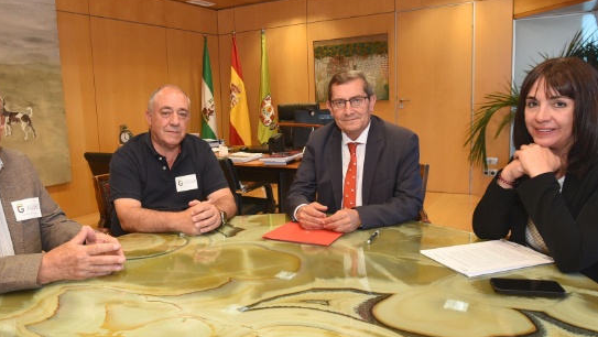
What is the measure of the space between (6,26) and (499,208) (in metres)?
5.16

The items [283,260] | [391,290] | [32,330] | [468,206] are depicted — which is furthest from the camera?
[468,206]

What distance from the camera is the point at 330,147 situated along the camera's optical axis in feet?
7.69

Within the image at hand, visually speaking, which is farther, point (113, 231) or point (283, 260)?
point (113, 231)

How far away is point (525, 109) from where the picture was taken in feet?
5.65

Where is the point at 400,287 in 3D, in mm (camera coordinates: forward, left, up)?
(1214, -255, -305)

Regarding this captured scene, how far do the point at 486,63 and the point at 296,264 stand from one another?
5575mm

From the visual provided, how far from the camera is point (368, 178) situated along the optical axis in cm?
224

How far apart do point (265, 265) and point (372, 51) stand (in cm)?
580

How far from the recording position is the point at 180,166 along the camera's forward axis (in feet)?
7.96

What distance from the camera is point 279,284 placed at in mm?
1237

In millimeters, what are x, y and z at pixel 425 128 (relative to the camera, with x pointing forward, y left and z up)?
(6572, -1734, 559)

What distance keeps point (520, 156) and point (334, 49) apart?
562cm

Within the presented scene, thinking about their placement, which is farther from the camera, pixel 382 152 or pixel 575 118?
pixel 382 152

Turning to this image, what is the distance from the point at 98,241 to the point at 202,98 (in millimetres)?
6188

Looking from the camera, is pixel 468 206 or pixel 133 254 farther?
pixel 468 206

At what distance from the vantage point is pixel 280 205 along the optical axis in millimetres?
3996

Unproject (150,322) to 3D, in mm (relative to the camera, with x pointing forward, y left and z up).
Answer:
(1041, 341, -351)

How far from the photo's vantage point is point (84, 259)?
129cm

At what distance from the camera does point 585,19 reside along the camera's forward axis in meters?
5.62

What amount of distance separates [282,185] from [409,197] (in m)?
1.72

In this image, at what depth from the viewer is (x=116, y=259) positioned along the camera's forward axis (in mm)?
1338

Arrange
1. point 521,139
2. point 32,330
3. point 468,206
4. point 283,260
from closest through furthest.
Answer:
point 32,330 < point 283,260 < point 521,139 < point 468,206
